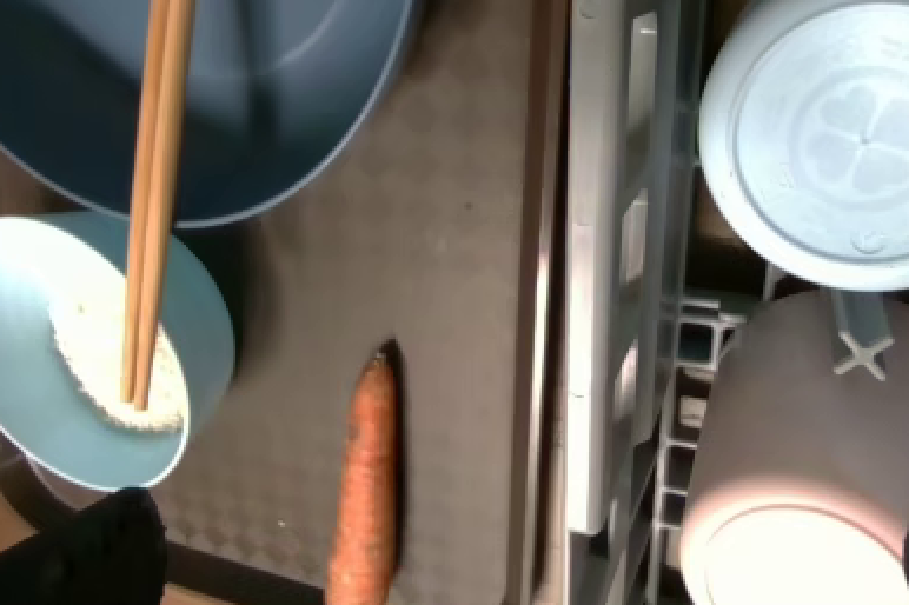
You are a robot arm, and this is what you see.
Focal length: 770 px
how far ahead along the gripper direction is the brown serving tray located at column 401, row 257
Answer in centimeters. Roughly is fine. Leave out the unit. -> 19
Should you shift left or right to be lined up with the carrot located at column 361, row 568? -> left
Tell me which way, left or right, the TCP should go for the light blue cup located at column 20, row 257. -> left
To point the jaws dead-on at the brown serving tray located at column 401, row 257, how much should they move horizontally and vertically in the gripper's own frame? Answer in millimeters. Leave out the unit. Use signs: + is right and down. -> [-44, 42]
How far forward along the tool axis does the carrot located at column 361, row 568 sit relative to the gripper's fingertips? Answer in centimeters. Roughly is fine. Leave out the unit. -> 16
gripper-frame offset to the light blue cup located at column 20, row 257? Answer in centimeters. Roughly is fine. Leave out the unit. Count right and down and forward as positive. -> [-20, 5, 20]
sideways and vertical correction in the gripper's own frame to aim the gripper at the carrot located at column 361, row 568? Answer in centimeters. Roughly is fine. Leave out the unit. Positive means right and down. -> [-7, 17]
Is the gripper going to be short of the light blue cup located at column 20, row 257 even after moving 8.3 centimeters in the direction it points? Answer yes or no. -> Yes.
